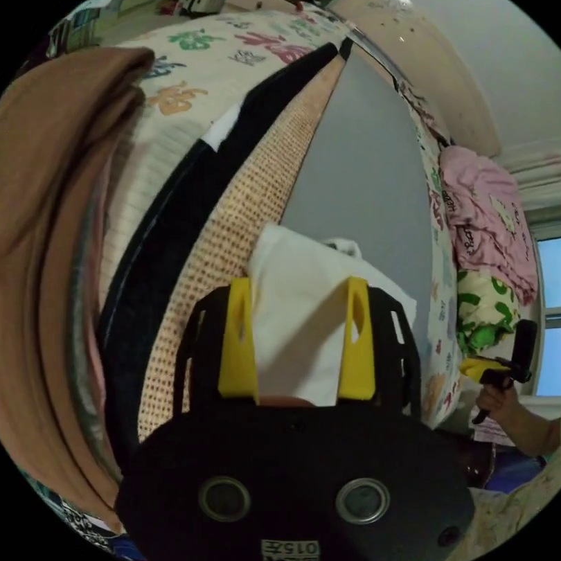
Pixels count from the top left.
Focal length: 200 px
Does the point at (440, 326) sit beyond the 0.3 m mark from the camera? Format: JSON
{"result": true}
